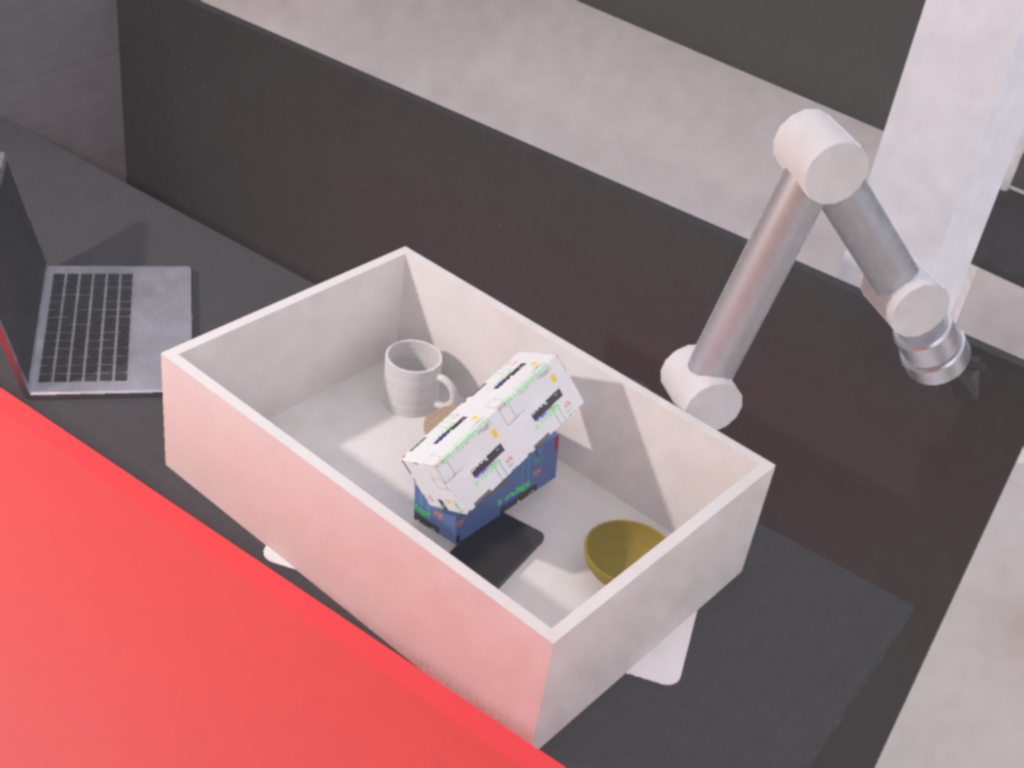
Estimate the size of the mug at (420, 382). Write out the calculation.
Actual size ≈ 10.4 cm
Edges: (420, 341), (420, 416)
Apparent size = 416 - 341 = 75 px
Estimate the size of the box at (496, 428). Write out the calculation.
Actual size ≈ 22.2 cm
Edges: (424, 494), (564, 367)
Apparent size = √((564 - 424)² + (494 - 367)²) = 189 px
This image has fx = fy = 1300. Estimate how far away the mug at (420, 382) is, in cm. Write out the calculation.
Distance = focal length × actual size / apparent size = 1300 × 10.4 / 75 = 180.3 cm
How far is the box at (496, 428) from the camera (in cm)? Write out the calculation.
Distance = focal length × actual size / apparent size = 1300 × 22.2 / 189 = 152.7 cm
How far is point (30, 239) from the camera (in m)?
1.83
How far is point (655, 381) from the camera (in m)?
2.05
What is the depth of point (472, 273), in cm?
218.5
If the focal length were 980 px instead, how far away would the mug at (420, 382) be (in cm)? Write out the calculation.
Distance = focal length × actual size / apparent size = 980 × 10.4 / 75 = 135.9 cm
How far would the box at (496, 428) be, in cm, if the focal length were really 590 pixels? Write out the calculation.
Distance = focal length × actual size / apparent size = 590 × 22.2 / 189 = 69.3 cm
